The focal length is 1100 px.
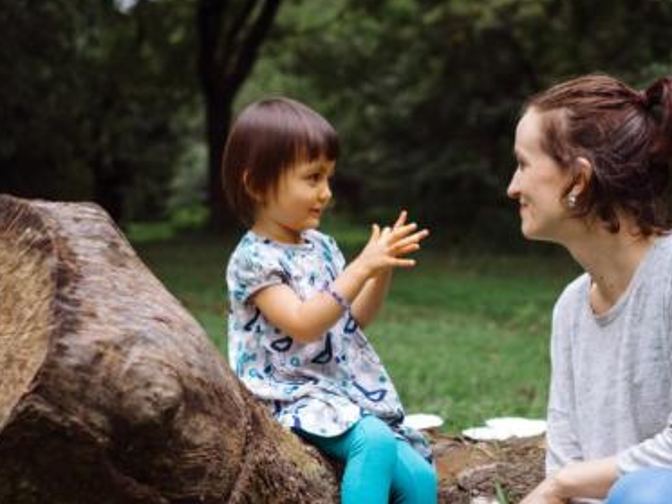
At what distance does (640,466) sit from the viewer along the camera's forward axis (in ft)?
6.78

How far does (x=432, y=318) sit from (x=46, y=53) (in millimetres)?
7555

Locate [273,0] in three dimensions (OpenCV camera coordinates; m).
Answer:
(-0.96, -3.96, 17.77)

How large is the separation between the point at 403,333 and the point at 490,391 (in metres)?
2.46

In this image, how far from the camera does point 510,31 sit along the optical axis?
50.3ft

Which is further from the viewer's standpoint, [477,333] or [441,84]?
[441,84]

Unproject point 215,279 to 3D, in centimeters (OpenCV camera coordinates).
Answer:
(-128, 30, 1197)

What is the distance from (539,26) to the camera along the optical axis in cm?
1485

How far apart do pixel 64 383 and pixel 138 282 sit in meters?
0.34

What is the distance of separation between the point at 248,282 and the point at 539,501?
847 mm

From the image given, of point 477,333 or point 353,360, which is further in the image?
point 477,333

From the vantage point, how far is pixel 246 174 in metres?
2.68

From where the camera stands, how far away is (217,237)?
56.6 ft

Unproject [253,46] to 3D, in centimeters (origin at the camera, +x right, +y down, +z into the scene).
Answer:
(-129, -329, 1800)

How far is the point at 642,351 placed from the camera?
223 centimetres

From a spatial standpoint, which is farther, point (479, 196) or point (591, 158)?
point (479, 196)

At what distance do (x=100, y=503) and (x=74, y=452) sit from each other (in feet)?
0.42

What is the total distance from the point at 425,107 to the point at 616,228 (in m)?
15.3

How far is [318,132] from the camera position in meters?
2.66

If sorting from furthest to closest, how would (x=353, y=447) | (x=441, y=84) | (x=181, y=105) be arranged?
(x=181, y=105) > (x=441, y=84) > (x=353, y=447)

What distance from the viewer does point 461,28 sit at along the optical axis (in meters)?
15.8

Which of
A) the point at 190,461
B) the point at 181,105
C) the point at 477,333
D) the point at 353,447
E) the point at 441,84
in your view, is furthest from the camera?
the point at 181,105

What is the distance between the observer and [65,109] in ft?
52.9
